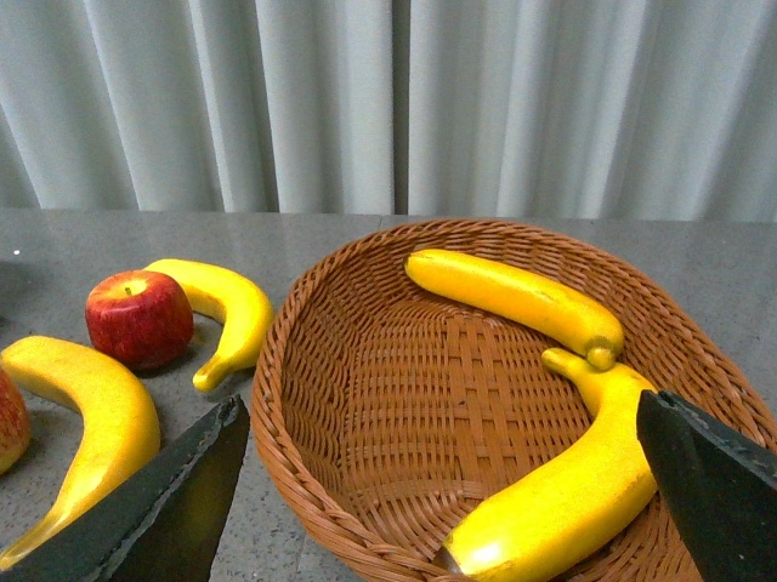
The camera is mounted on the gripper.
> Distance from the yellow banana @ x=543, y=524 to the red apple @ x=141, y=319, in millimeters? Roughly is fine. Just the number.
285
